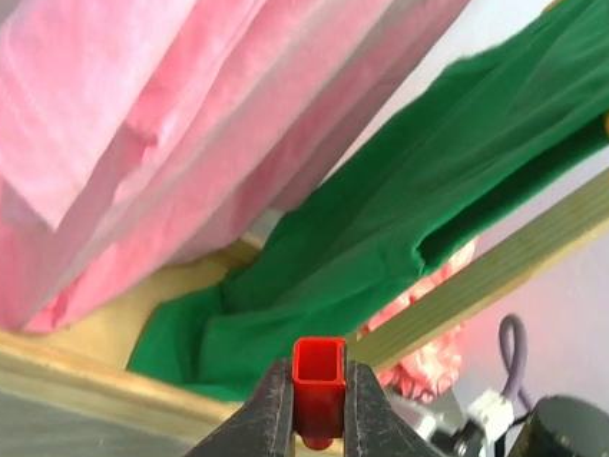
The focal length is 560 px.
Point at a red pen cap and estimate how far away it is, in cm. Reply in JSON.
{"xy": [321, 377], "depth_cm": 13.3}
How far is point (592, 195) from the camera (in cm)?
47.6
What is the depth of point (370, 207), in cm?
47.3
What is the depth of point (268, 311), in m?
0.43
